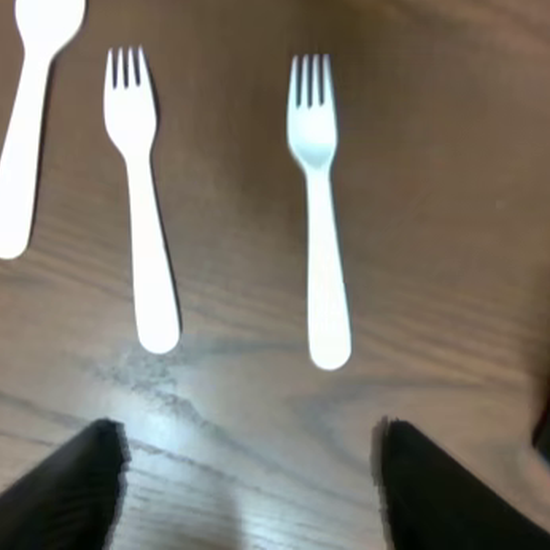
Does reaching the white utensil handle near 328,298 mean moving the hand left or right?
Should be right.

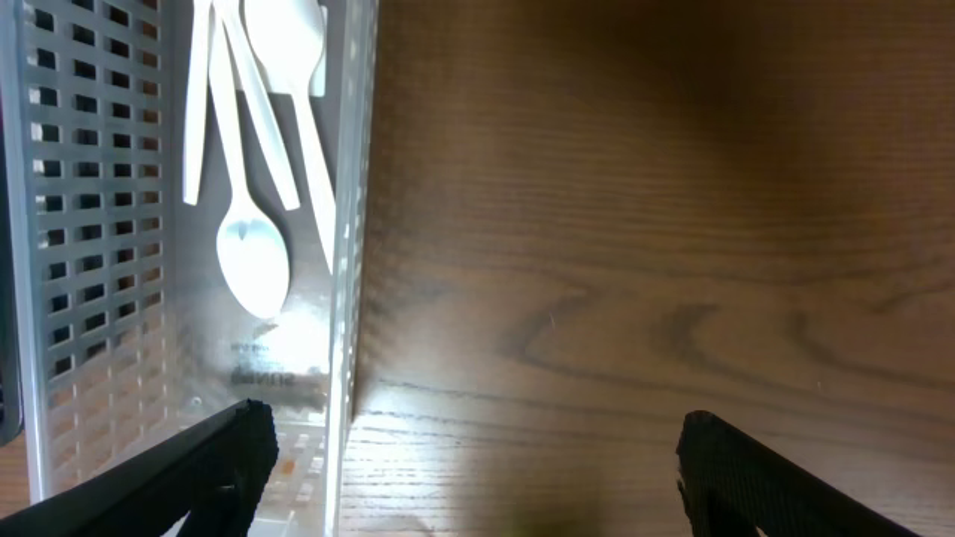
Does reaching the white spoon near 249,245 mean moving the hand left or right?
Should be left.

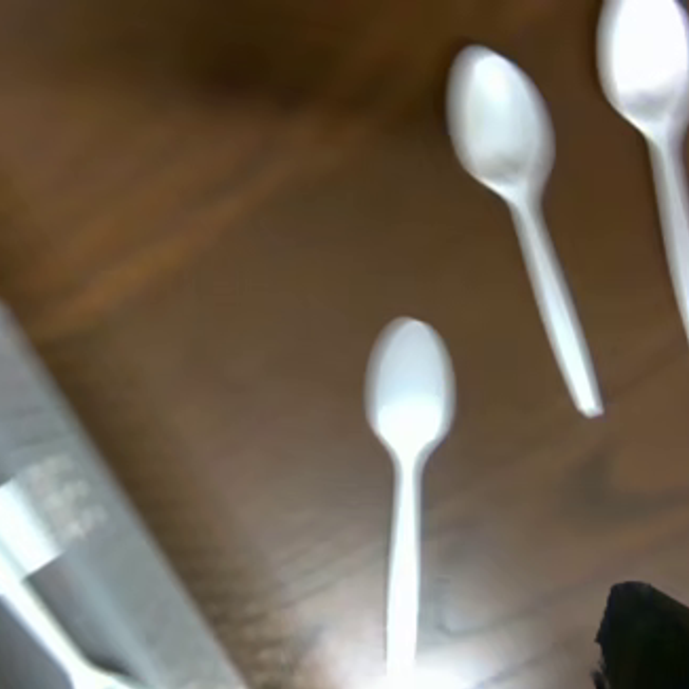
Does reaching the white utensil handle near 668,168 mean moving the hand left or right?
Should be right.

